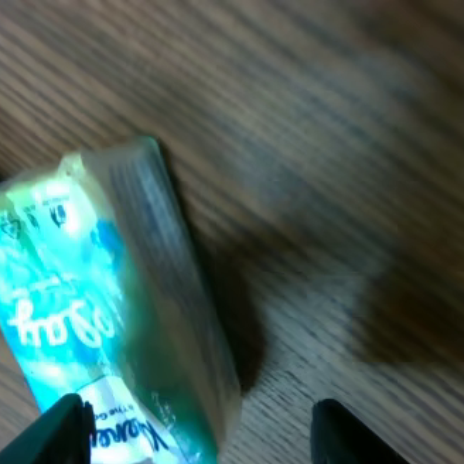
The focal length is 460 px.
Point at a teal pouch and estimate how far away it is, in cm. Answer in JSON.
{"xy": [70, 238], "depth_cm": 9.1}
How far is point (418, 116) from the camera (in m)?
0.083
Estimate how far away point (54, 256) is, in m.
0.095
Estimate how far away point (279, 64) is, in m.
0.089
